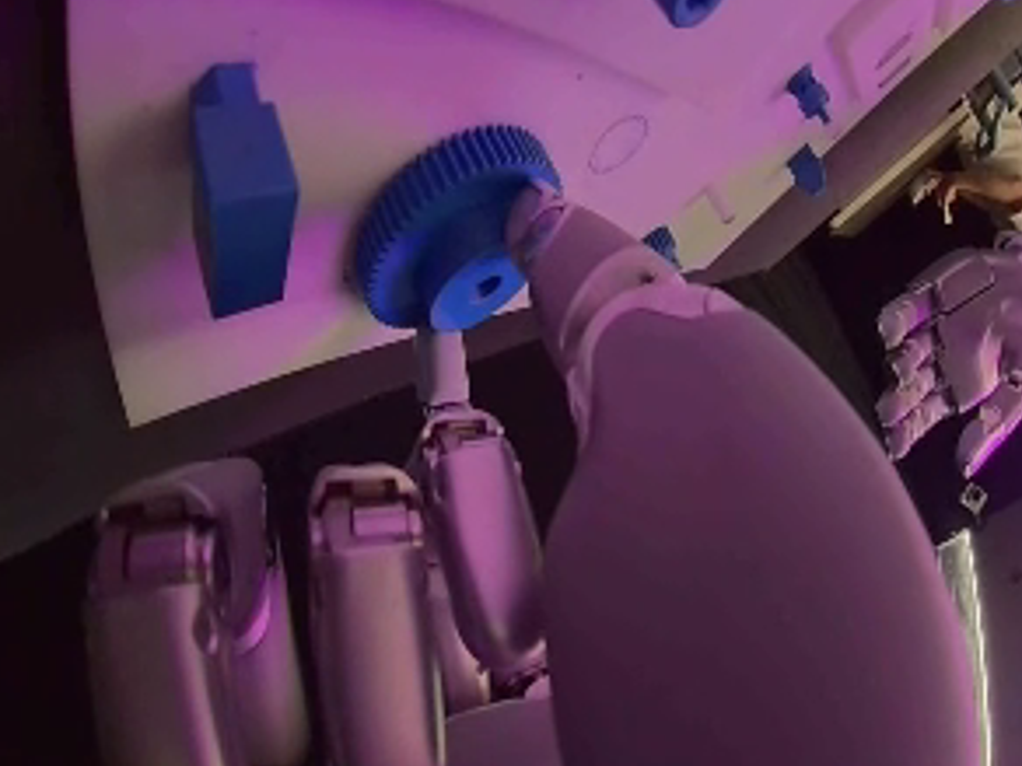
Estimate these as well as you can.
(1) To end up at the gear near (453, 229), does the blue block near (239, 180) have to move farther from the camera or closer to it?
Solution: farther
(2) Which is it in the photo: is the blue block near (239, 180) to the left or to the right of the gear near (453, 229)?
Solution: left
